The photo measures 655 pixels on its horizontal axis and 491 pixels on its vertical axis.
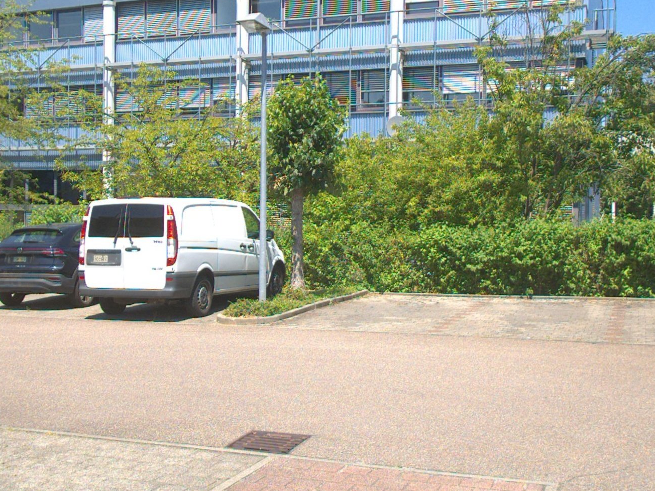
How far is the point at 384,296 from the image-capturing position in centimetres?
1609

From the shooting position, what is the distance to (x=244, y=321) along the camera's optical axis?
40.2 ft

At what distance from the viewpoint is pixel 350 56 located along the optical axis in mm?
28684

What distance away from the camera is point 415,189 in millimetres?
17574

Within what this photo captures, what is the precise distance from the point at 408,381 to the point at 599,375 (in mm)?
1911

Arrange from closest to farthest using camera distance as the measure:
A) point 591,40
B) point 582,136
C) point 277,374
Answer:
1. point 277,374
2. point 582,136
3. point 591,40

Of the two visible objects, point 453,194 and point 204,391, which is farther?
point 453,194

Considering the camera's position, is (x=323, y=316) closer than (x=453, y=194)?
Yes

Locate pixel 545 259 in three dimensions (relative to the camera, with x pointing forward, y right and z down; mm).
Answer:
(15641, 4179, 251)

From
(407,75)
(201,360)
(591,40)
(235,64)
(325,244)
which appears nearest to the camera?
(201,360)

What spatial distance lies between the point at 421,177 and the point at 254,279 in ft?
14.2

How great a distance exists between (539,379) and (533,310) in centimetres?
545

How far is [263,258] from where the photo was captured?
13048mm

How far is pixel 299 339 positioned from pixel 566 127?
8238 mm

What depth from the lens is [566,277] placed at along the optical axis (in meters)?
15.8

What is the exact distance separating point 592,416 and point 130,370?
4.84 meters

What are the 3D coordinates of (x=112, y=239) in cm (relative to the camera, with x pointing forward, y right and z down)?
(1287, -342, -10)

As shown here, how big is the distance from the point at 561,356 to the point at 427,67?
2035 cm

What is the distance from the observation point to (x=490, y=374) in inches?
326

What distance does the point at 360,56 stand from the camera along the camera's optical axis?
2898 centimetres

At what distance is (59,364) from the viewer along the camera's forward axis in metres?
9.25

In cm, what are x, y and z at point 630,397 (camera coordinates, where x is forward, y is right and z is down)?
(725, 269, 128)
